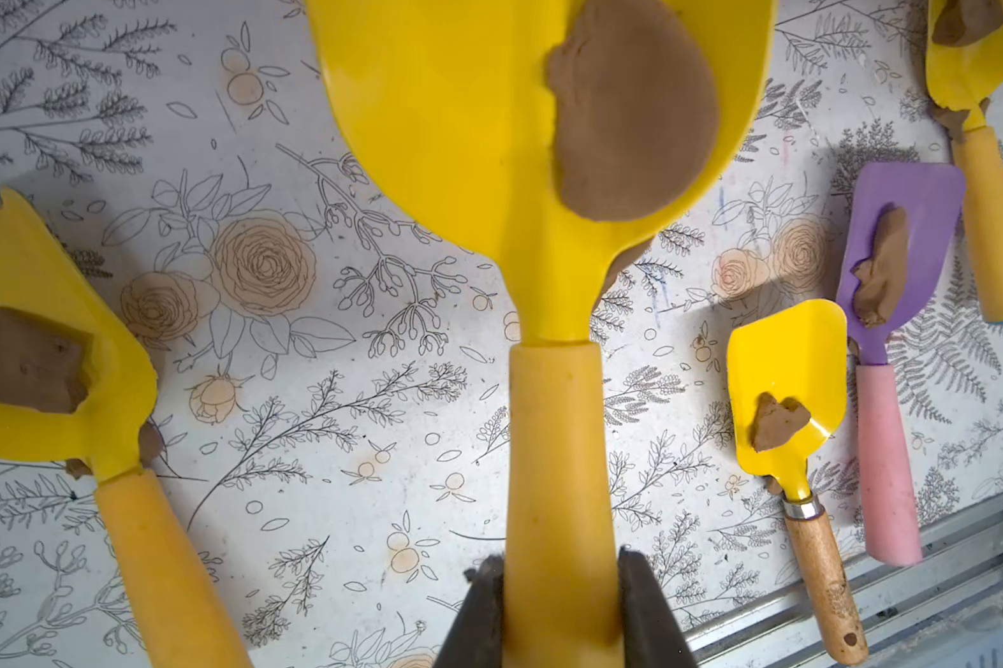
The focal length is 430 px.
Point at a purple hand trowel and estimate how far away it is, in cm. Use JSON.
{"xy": [926, 189], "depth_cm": 22.9}
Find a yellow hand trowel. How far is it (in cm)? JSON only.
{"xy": [786, 351], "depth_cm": 22.6}
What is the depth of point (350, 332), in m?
0.190
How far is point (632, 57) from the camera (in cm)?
7.5
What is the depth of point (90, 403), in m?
0.166
